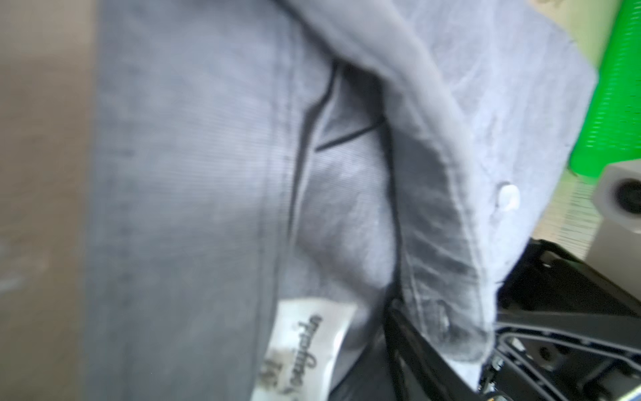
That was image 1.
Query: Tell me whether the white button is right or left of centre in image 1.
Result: right
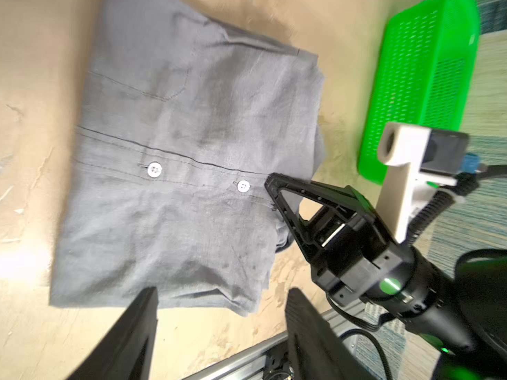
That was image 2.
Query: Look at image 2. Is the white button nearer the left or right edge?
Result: left
